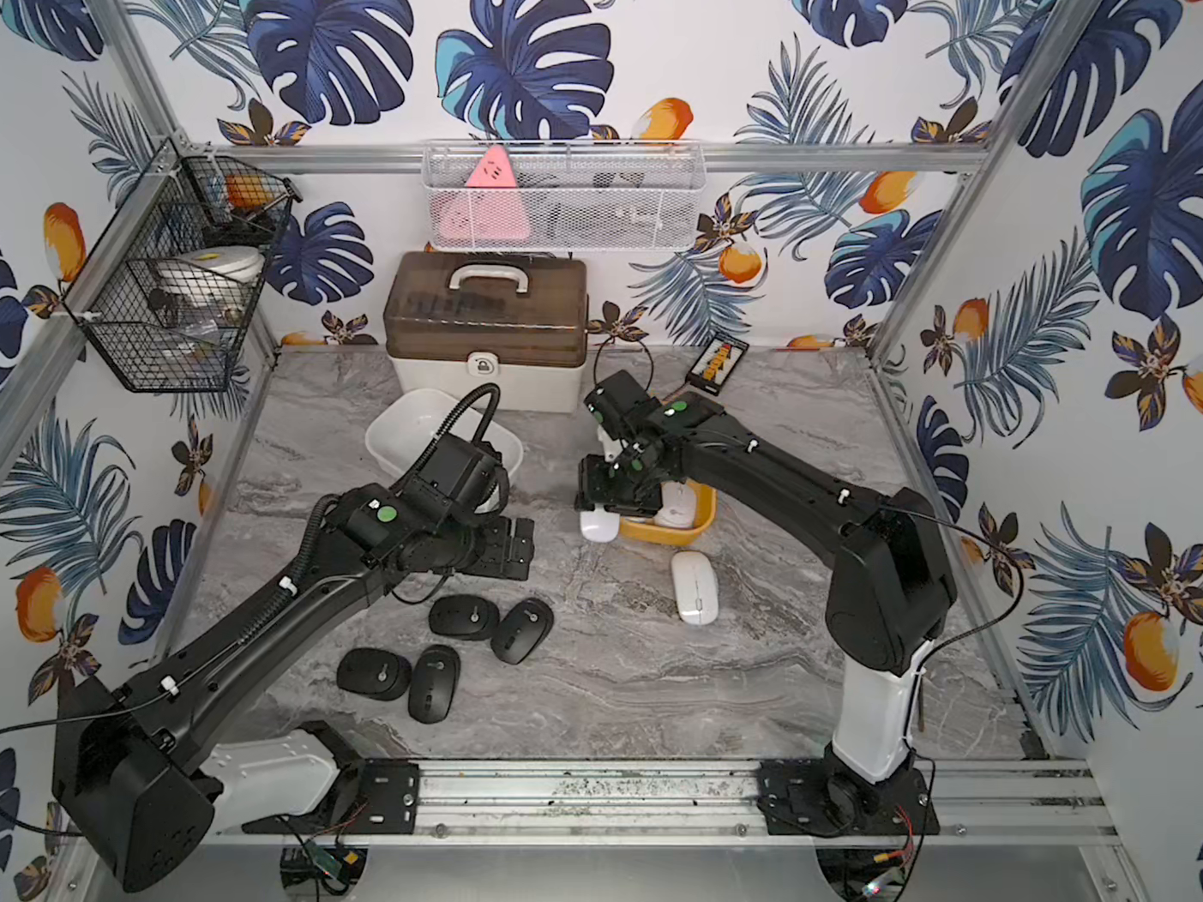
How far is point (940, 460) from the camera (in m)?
1.101
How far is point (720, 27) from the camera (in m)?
0.829
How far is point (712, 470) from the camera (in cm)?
60.6
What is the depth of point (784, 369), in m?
1.210
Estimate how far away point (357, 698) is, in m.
0.832
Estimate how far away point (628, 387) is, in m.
0.729
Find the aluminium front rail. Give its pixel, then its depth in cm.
(462, 801), 77.2 cm
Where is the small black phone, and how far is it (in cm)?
(718, 361), 119.9 cm
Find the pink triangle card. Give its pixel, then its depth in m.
(489, 209), 0.885 m
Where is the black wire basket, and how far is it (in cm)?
(167, 303), 95.7 cm
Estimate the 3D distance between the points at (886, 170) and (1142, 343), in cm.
42.4
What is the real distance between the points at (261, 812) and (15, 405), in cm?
45.8
